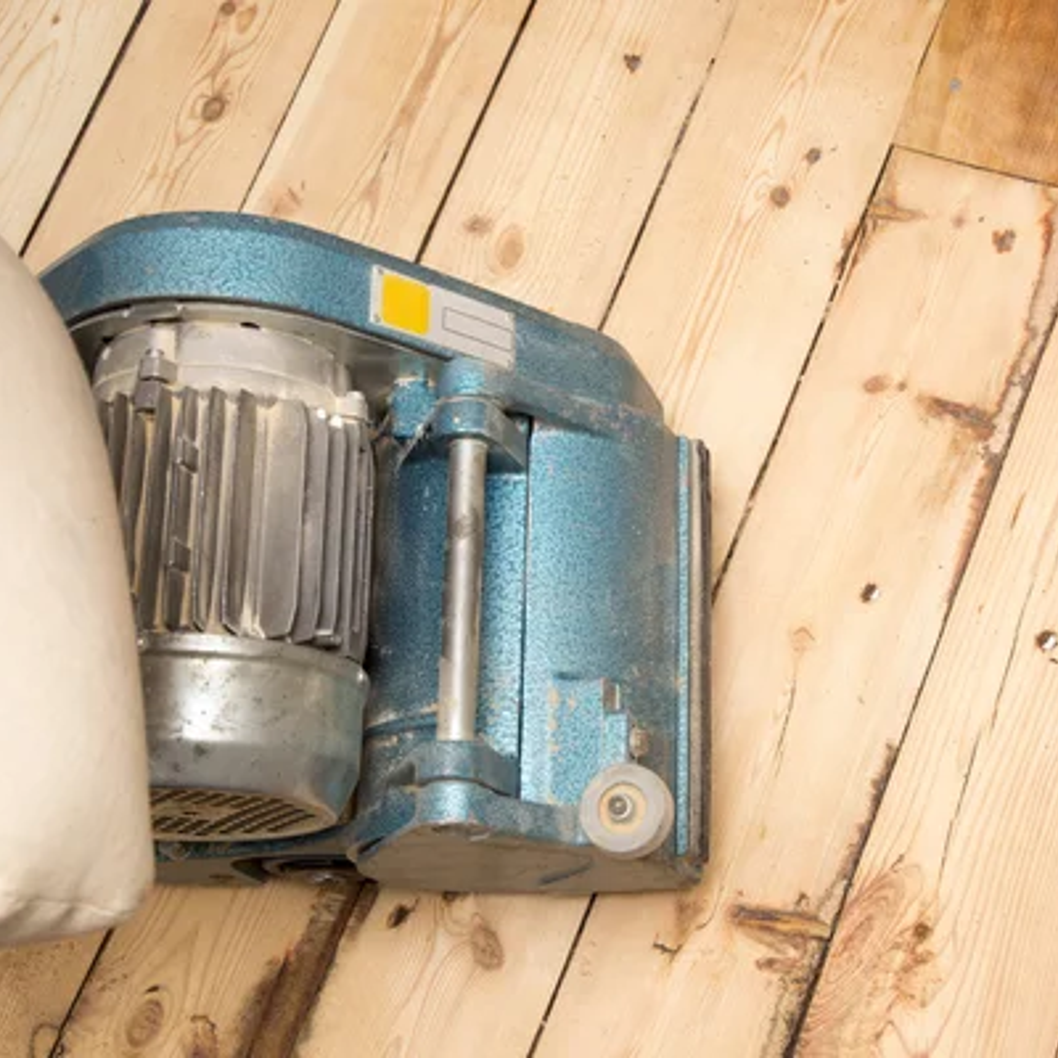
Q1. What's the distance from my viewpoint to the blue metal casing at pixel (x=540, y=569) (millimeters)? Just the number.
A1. 1754

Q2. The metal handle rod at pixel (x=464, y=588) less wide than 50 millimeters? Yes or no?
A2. yes

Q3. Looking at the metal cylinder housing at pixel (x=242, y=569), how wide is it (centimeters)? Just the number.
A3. 13.3

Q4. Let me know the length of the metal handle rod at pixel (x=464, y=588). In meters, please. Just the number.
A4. 0.175

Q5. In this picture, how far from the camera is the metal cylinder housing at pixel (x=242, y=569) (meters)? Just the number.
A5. 1.636

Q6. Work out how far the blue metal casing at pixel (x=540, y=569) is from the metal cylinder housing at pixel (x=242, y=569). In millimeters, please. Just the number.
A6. 199

